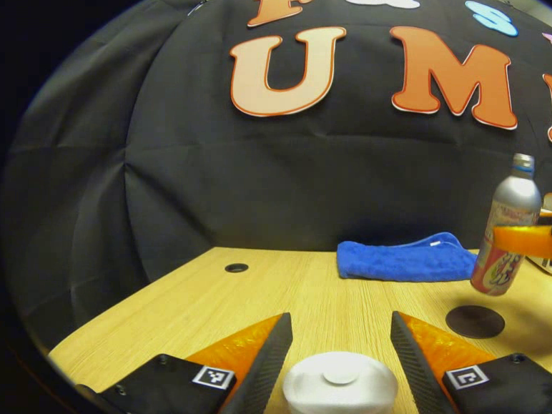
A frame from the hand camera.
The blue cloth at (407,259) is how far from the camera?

15.7 in

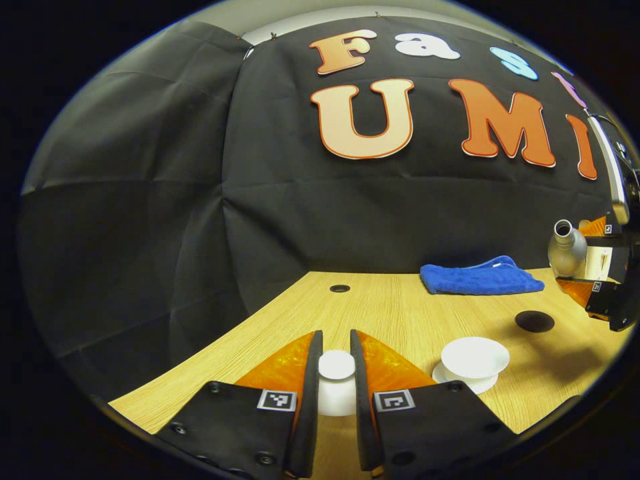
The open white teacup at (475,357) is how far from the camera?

6.0 in

